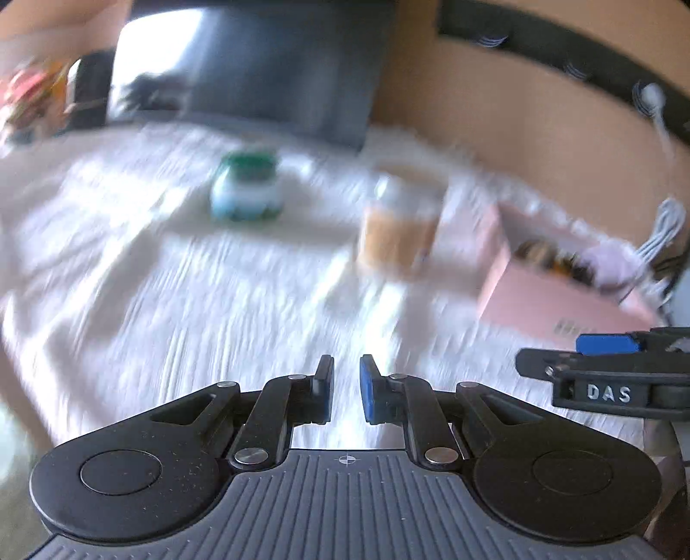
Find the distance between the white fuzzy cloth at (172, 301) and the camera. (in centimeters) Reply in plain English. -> Along the camera's viewing axis, the white fuzzy cloth at (172, 301) is 23.7 centimetres out.
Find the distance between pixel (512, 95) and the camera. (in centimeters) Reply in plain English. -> Along the camera's viewing axis, pixel (512, 95) is 37.5 centimetres out.
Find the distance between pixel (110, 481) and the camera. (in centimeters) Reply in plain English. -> Along the camera's viewing axis, pixel (110, 481) is 4.1 centimetres out.
